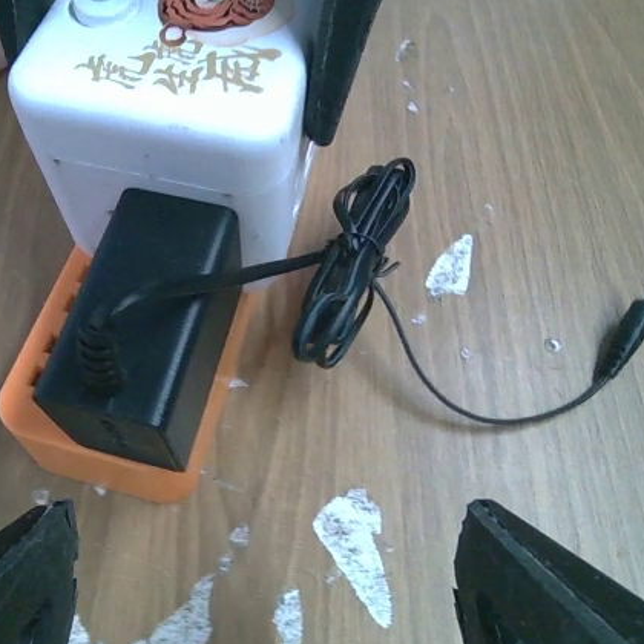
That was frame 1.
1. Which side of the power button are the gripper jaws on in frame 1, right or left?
right
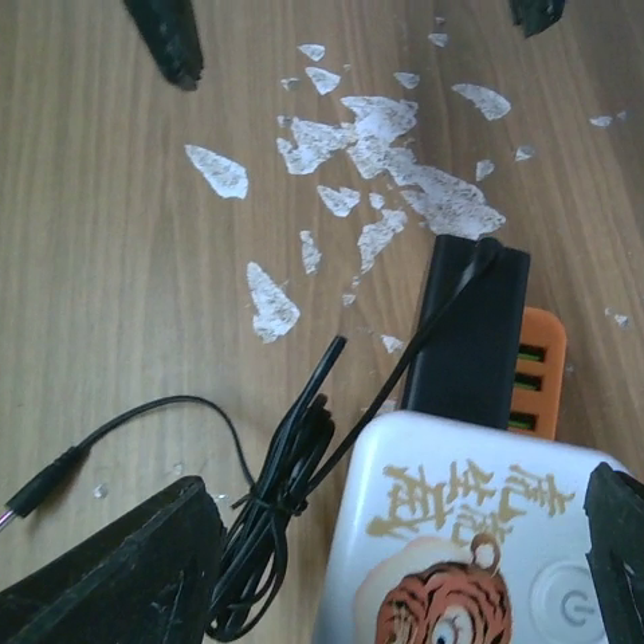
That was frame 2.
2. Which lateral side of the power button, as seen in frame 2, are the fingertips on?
left
